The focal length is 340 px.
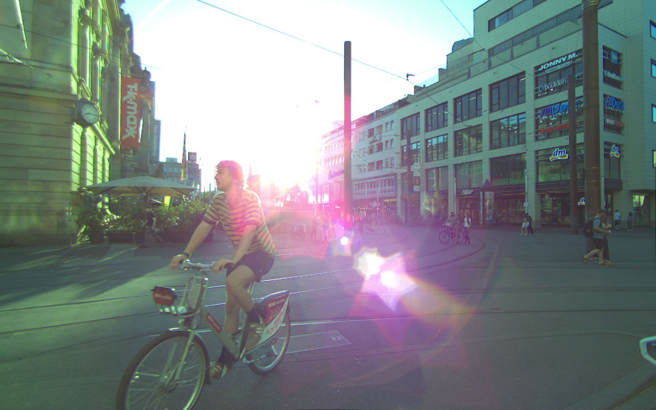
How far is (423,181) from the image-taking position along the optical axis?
51181 mm

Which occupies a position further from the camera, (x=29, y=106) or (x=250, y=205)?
(x=29, y=106)

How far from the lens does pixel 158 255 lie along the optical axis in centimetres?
1147

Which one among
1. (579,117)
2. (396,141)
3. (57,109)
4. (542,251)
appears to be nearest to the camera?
(542,251)

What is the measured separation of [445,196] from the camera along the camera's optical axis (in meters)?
52.2

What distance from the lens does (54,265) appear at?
9.54 meters

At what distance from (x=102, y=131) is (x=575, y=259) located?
30064 millimetres

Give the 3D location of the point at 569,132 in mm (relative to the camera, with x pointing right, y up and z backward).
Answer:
(20276, 6136, -28504)

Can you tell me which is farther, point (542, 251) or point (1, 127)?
point (1, 127)

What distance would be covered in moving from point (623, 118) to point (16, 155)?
47.3 m

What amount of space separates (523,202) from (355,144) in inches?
1540

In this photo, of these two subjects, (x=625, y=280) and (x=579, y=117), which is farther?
(x=579, y=117)

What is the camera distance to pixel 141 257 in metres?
11.0

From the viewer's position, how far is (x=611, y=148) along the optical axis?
32624 millimetres

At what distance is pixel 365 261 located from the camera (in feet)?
33.0

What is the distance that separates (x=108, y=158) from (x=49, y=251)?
18.5 m

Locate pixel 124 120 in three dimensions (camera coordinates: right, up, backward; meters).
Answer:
(-18.32, 7.39, -29.85)

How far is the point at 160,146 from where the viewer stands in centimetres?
5117

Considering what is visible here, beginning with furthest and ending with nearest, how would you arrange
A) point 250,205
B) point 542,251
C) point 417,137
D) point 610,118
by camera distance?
1. point 417,137
2. point 610,118
3. point 542,251
4. point 250,205

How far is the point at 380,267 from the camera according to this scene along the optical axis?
9208mm

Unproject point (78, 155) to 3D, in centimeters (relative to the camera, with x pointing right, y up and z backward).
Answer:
(-1324, 264, -1769)

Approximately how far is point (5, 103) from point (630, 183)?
1870 inches

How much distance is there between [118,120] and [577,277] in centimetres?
3391
